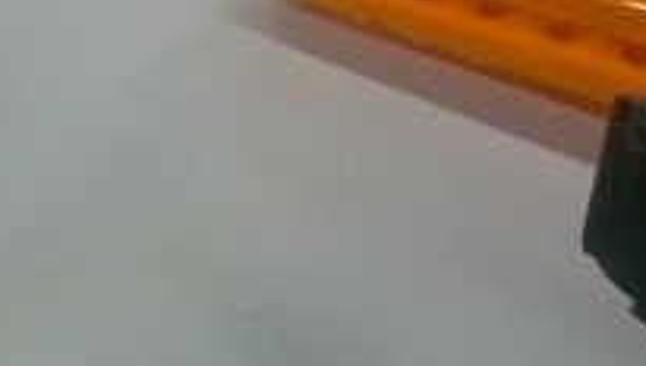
Operator: Need to know the nearer one: pixel <398, 345> or pixel <398, 61>.
Options: pixel <398, 345> | pixel <398, 61>
Robot: pixel <398, 345>
Operator: Find the distance between pixel <162, 134> and pixel <452, 99>.
Options: 4.0 cm | 9.5 cm | 6.2 cm | 14.8 cm
Robot: 9.5 cm
Operator: What is the Euclidean distance between pixel <398, 345> and pixel <398, 61>?
Options: 22.3 cm | 10.6 cm | 46.9 cm | 98.6 cm
Robot: 10.6 cm
